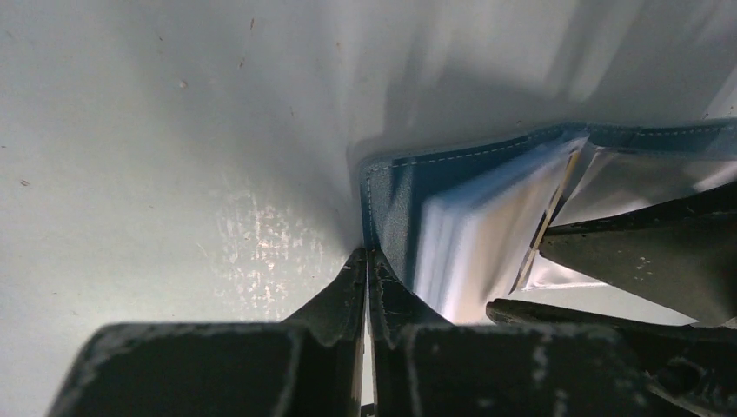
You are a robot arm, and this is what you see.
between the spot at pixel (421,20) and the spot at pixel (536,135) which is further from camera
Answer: The spot at pixel (536,135)
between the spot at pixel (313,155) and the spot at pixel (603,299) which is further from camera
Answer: The spot at pixel (603,299)
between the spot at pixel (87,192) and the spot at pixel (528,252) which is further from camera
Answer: The spot at pixel (528,252)
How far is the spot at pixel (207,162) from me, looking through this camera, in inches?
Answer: 4.1 in
